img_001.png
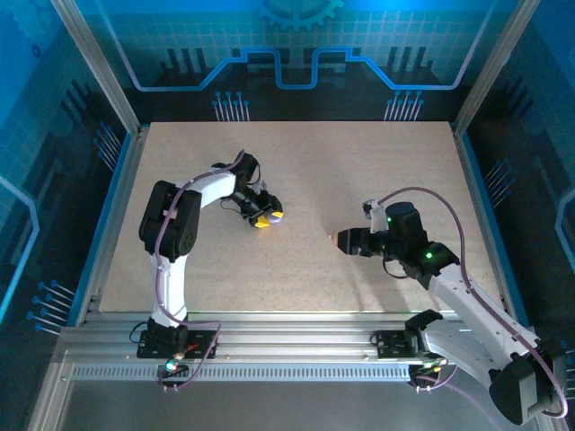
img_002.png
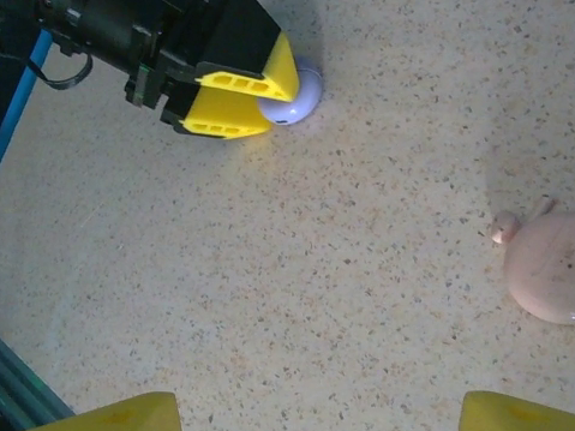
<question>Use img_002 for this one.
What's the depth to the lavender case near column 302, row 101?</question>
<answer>0.321m</answer>
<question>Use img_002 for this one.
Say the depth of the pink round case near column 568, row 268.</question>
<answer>0.189m</answer>
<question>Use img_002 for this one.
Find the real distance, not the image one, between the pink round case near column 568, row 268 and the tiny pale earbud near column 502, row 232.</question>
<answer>0.036m</answer>
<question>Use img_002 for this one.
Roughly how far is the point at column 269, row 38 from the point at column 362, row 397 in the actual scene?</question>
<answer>0.212m</answer>
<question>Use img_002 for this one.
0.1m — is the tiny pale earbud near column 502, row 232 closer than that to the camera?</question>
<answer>no</answer>
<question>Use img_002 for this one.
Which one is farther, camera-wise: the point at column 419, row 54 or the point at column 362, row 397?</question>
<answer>the point at column 419, row 54</answer>
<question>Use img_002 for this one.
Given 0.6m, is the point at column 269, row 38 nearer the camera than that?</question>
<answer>yes</answer>
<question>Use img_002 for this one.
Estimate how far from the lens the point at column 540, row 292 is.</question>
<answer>0.193m</answer>
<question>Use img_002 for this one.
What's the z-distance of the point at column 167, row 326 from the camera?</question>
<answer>0.353m</answer>
